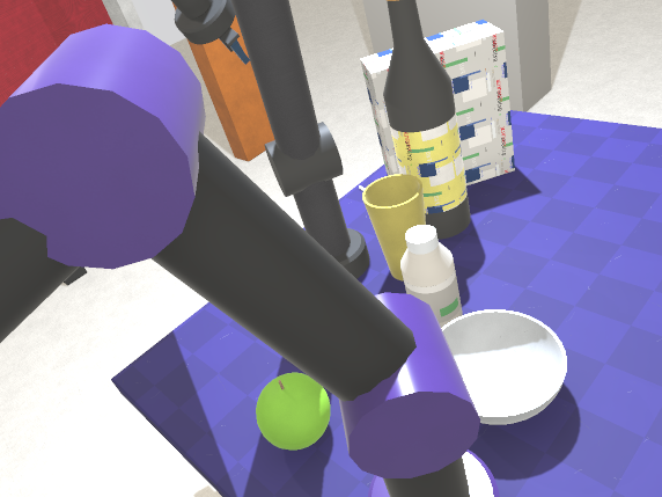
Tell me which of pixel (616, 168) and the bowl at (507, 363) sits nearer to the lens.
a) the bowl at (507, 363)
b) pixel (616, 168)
a
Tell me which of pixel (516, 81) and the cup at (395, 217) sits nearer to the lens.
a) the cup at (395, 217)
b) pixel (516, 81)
a
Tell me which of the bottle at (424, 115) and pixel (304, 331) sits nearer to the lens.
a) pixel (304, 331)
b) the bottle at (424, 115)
a
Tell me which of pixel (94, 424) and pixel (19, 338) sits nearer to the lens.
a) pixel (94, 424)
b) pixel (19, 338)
a
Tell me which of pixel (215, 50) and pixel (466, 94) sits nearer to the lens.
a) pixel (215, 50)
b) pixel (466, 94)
b
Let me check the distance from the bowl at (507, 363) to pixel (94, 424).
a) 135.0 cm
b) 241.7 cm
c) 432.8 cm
a
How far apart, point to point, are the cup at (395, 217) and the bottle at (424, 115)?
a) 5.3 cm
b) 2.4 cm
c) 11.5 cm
c
